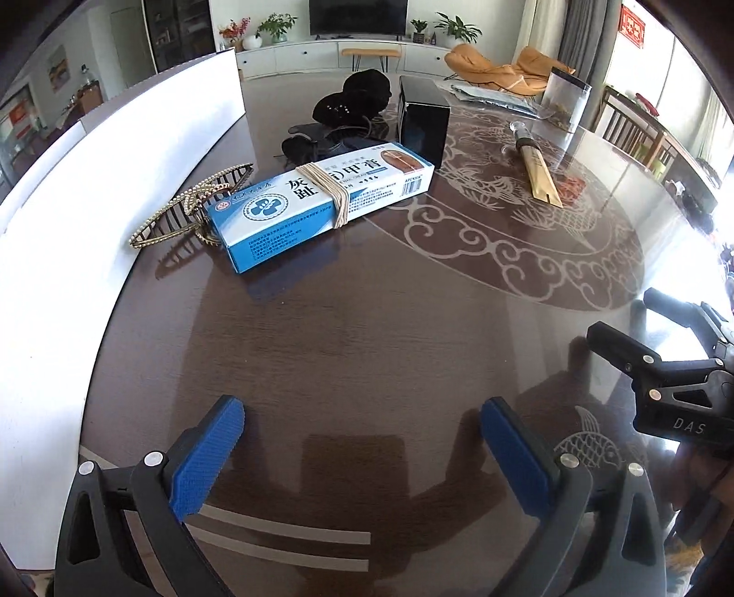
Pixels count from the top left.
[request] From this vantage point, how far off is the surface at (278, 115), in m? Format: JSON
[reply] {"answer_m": 0.266}
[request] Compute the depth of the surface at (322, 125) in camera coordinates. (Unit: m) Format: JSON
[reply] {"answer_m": 0.176}
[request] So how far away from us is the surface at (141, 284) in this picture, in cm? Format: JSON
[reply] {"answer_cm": 14.4}
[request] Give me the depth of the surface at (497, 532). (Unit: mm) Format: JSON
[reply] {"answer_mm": 87}
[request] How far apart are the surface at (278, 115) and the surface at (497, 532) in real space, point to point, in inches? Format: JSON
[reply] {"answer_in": 16.3}
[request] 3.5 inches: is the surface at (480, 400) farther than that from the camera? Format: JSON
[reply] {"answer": true}
